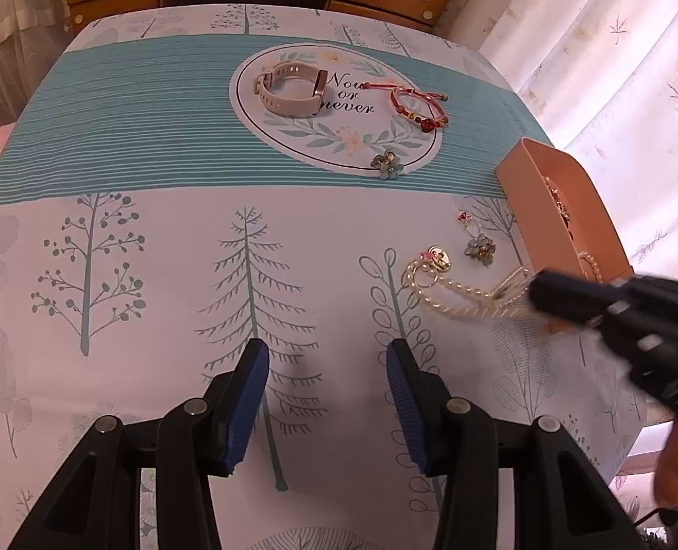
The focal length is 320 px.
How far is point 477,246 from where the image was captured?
0.718 ft

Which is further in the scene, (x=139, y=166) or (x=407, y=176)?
(x=407, y=176)

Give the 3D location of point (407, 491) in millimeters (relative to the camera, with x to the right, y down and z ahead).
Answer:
(41, 126, 149)

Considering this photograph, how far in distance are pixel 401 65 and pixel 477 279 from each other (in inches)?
11.07

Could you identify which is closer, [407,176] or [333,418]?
[333,418]

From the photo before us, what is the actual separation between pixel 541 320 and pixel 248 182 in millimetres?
252

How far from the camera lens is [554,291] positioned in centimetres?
12.6

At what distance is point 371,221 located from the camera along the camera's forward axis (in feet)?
0.695

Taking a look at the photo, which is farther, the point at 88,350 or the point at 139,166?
the point at 139,166

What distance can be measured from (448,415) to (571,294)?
95 millimetres

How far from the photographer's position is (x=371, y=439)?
6.19 inches

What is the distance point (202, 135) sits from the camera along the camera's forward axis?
20.3 centimetres

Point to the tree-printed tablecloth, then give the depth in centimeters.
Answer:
[141, 307], 14.9 centimeters

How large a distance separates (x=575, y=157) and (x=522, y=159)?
29.9 cm

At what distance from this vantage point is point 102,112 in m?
0.187

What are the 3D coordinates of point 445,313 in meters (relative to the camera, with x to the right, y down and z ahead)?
(0.070, 0.025, 0.200)

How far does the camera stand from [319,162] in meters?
0.220

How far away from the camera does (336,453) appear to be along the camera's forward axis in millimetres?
150
